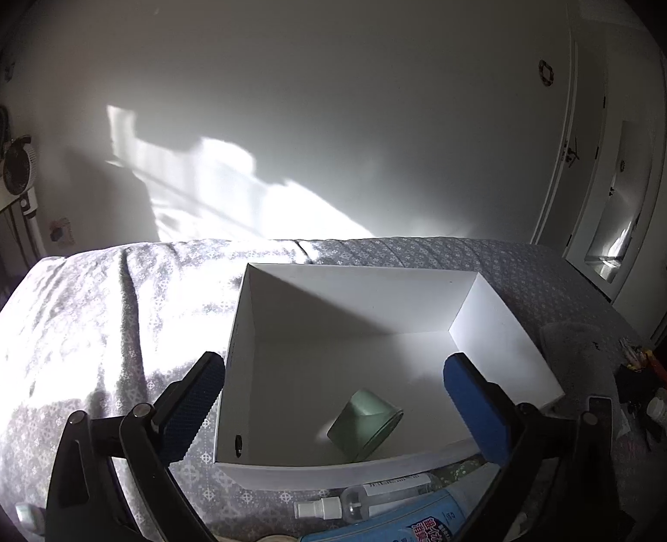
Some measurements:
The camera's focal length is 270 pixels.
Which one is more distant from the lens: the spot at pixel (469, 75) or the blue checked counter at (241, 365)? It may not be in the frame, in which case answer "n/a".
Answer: n/a
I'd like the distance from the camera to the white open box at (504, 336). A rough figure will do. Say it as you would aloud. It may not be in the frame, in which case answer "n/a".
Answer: Twenty-six centimetres
